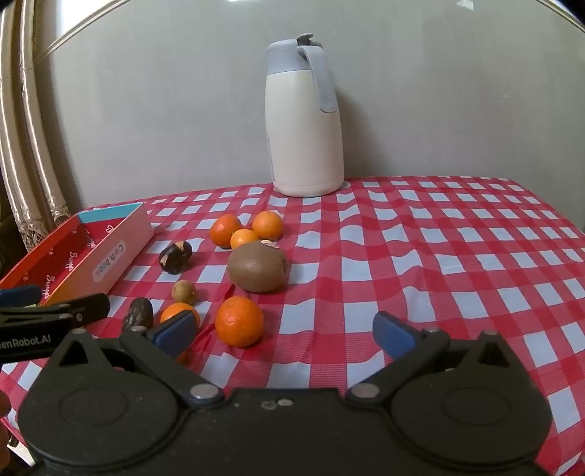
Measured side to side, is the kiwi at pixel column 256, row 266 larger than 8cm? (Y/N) N.
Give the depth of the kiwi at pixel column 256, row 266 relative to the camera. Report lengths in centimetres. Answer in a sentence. In this image, the depth of the kiwi at pixel column 256, row 266 is roughly 24.3cm.
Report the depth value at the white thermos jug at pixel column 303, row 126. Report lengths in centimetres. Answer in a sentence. The white thermos jug at pixel column 303, row 126 sits 38.8cm from the camera.
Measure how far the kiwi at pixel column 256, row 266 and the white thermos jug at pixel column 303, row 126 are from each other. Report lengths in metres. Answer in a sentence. The estimated distance from the white thermos jug at pixel column 303, row 126 to the kiwi at pixel column 256, row 266 is 0.255m.
